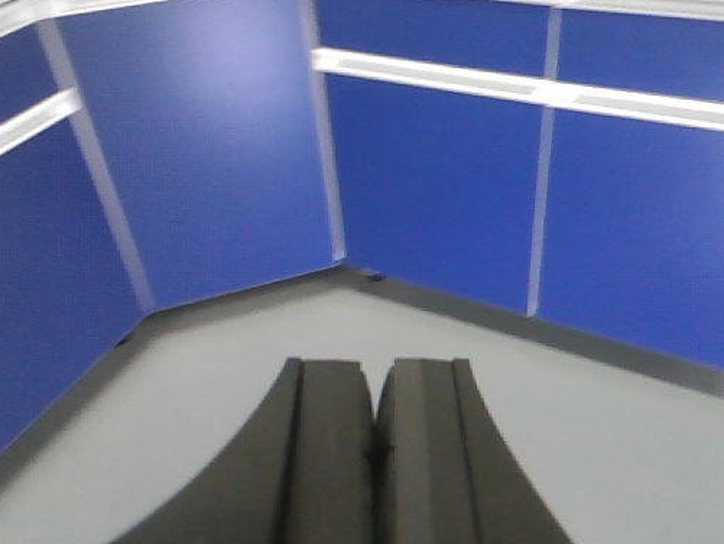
what is distance of the blue cabinets at [429, 174] to the camera
Around 120.4 centimetres.
i need the depth for the grey floor at [632, 446]
Around 118.4 centimetres.
How far does the camera sit from the surface at [661, 281]?
Around 108.3 centimetres.
quick q: the surface at [133, 460] farther from cam than the surface at [643, 18]?
Yes.
For this image, determine the depth of the surface at [419, 36].
Around 104.4 centimetres.
Give me the range from the camera to the surface at [546, 207].
Around 113.2 centimetres.
